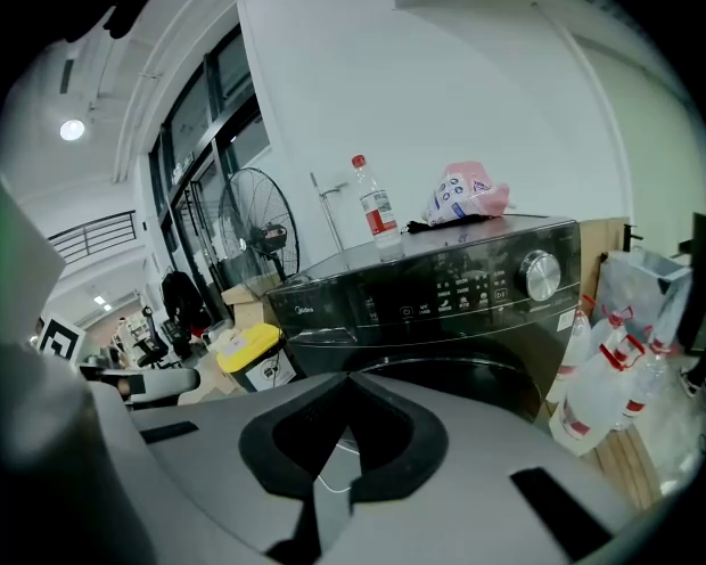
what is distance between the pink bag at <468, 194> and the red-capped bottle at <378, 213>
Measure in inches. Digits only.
9.5
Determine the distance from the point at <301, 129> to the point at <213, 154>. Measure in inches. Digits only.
57.5
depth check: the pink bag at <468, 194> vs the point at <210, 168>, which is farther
point at <210, 168>
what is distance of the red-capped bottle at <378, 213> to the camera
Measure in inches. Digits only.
14.6
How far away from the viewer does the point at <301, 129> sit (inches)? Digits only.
33.1
